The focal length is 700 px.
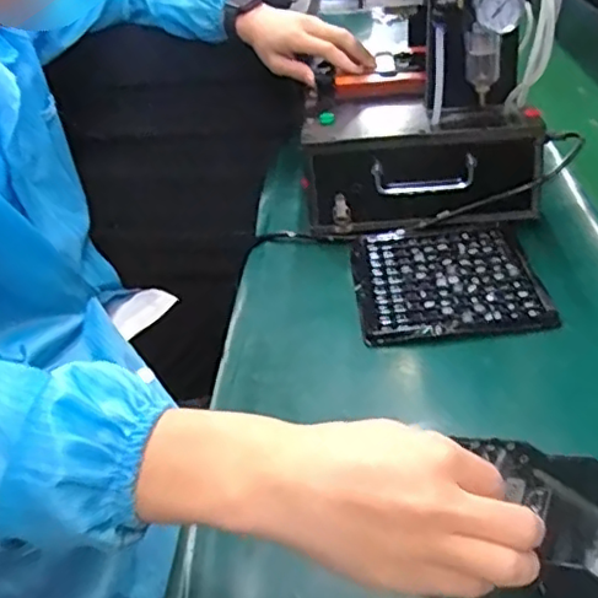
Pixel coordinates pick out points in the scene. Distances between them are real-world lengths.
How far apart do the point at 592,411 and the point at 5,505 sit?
1.244 ft

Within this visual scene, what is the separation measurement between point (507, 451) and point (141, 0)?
2.308ft

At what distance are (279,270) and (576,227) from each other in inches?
11.60

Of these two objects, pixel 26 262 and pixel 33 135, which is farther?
pixel 33 135

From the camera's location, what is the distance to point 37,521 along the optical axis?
1.161 feet

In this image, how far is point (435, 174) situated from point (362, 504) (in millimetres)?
405

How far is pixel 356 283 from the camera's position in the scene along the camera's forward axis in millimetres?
638

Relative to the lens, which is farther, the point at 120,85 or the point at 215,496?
the point at 120,85

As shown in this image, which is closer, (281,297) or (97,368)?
(97,368)

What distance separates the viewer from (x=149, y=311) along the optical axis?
37.13 inches

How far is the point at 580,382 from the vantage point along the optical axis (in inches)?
20.37

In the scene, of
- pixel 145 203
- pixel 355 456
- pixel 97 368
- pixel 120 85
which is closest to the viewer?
pixel 355 456

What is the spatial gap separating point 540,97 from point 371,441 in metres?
0.979

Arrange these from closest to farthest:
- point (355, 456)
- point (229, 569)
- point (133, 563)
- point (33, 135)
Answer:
point (355, 456) → point (229, 569) → point (133, 563) → point (33, 135)

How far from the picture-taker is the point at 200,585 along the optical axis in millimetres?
414

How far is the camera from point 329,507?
0.334m

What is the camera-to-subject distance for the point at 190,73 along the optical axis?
0.960 metres

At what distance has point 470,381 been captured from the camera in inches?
21.00

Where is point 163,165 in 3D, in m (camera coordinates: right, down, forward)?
(-0.203, -0.203, 1.052)

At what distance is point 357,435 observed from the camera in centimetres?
34.7

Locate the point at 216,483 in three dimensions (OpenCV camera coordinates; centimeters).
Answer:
(-3.9, 8.7, 34.5)

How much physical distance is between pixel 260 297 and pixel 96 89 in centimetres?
49.6

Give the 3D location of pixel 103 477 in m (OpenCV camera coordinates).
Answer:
(-0.093, 0.084, 0.351)
